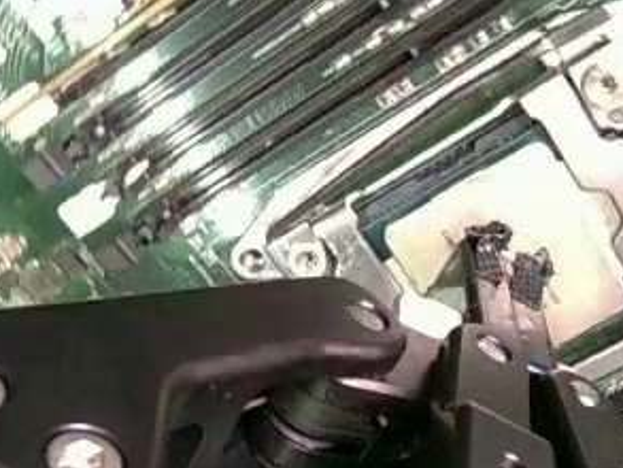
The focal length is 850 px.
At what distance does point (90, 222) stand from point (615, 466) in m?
0.110

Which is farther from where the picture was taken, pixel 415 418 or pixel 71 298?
pixel 71 298

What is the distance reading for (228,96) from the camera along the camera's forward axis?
0.173 metres

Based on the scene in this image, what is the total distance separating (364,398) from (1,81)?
0.111m

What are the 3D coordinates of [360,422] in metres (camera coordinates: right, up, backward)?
(0.007, -0.025, -0.112)

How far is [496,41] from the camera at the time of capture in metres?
0.164

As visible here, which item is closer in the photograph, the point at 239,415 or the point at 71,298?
the point at 239,415

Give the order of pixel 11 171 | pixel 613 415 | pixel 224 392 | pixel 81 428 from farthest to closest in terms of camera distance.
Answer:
pixel 11 171
pixel 613 415
pixel 224 392
pixel 81 428

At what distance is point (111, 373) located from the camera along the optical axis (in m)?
0.084

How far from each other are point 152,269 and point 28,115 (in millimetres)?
44

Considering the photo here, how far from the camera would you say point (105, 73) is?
6.82 inches

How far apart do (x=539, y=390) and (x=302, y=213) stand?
0.070 metres

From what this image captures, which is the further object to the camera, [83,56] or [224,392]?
[83,56]

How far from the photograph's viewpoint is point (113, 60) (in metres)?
0.173

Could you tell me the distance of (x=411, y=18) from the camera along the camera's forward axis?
0.533 ft

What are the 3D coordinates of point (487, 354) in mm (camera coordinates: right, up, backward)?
(26, -18, -121)

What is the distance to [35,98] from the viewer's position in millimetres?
165

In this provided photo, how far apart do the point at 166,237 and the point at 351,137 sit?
0.047 metres

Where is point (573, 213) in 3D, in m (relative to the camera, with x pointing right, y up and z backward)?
(0.053, 0.004, -0.166)

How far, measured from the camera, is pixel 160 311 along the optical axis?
0.320 ft

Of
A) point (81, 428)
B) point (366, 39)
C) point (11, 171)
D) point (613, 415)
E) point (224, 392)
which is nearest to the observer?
point (81, 428)

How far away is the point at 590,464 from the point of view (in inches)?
4.07
